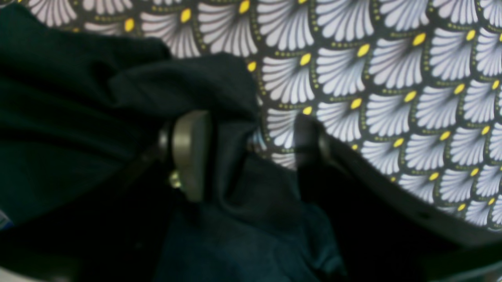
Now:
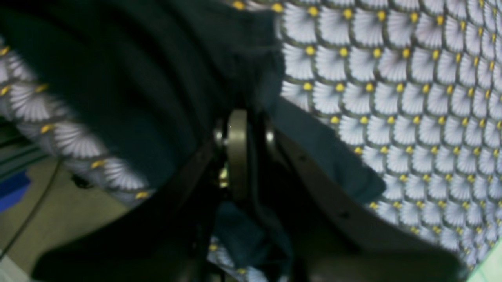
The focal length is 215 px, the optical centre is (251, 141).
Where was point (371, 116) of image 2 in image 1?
[365, 143]
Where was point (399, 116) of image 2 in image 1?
[412, 136]
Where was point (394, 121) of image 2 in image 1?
[403, 143]
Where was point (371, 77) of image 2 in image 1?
[360, 87]
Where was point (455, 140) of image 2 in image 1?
out of view
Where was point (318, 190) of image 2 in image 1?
on the gripper
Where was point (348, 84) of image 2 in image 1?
[320, 104]
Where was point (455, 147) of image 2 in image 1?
out of view
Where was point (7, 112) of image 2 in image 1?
out of view
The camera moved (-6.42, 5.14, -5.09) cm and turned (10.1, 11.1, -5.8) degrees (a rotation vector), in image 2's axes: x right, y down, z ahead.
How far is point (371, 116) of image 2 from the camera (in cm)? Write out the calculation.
In image 1: (365, 143)
Lens distortion: small
Without the rotation = (365, 143) rotated by (-10.1, -11.1, 5.8) degrees = (315, 189)
Parallax in y = 189 - 116 = 73 px
Pixels from centre = 189 - 141 = 48 px
Depth = (focal length * move down - pixels from centre * move ahead) / parallax = (215 * 5.14 - 48 * (-5.09)) / 73 = (1105.1 - (-244.32)) / 73 = 1349.42 / 73 = 18.5 cm
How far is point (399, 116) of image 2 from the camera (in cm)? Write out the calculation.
In image 1: (412, 136)
Lens distortion: small
Without the rotation = (412, 136) rotated by (-10.1, -11.1, 5.8) degrees = (355, 185)
Parallax in y = 185 - 116 = 69 px
Pixels from centre = 185 - 141 = 44 px
Depth = (focal length * move down - pixels from centre * move ahead) / parallax = (215 * 5.14 - 44 * (-5.09)) / 69 = (1105.1 - (-223.96)) / 69 = 1329.06 / 69 = 19.3 cm
